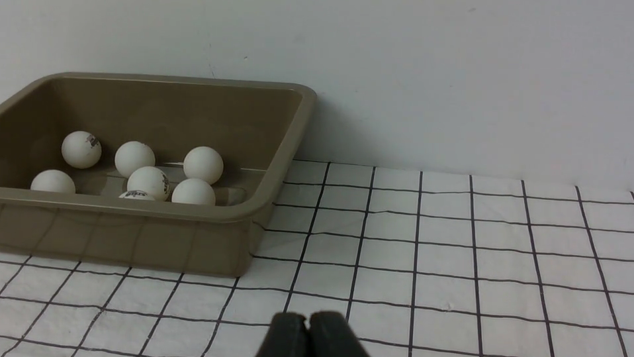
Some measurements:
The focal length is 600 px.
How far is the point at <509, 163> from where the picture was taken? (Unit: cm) 60.3 cm.
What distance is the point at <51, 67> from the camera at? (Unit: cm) 65.6 cm.
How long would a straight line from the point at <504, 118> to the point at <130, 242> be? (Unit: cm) 35.9 cm.
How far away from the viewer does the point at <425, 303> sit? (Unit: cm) 46.8 cm.
